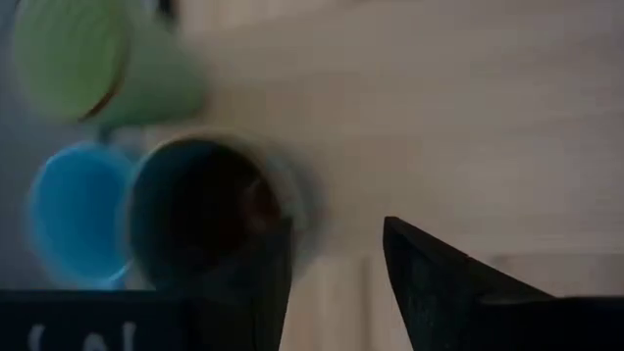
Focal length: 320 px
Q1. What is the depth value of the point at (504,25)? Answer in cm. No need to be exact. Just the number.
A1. 21

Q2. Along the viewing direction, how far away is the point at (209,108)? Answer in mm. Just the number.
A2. 260

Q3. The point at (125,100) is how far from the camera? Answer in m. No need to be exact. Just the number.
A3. 0.19

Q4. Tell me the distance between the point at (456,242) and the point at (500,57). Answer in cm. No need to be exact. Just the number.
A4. 13

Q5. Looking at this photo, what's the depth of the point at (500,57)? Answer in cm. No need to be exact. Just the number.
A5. 21

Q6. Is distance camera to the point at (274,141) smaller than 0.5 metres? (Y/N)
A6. Y

